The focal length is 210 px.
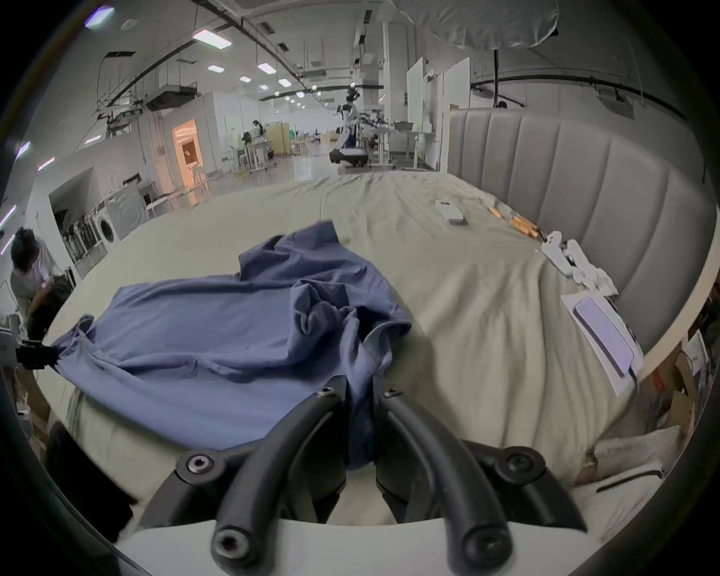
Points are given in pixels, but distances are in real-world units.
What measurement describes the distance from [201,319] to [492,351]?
0.390 m

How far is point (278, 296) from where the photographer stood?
0.279 m

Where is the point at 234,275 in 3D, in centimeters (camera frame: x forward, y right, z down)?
(31.5, -20.9, -2.1)

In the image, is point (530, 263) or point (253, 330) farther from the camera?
point (530, 263)

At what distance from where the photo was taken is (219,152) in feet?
15.538

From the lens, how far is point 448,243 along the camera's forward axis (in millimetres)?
402

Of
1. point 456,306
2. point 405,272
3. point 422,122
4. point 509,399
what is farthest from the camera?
point 422,122

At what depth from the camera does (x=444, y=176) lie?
881 mm

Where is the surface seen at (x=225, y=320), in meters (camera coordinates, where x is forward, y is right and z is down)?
(0.250, -0.182, 0.044)

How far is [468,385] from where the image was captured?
0.190m

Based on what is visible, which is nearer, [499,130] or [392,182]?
[499,130]

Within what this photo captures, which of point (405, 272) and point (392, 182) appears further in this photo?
point (392, 182)

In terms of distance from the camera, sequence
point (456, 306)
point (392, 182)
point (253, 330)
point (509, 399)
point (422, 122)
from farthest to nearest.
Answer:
point (422, 122)
point (392, 182)
point (456, 306)
point (253, 330)
point (509, 399)

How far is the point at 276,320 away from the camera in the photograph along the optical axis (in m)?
0.250

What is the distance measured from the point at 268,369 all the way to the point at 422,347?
17.1 cm

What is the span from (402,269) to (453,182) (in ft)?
2.270

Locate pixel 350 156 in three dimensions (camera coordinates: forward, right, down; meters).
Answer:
(3.321, -0.167, -2.347)

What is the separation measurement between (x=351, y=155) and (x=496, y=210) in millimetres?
3542

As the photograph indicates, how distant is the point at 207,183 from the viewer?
4.456 metres

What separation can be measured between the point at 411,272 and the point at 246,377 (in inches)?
10.85

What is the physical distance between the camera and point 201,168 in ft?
15.343

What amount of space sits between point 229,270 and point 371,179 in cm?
68.5

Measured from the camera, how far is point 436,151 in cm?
295.8
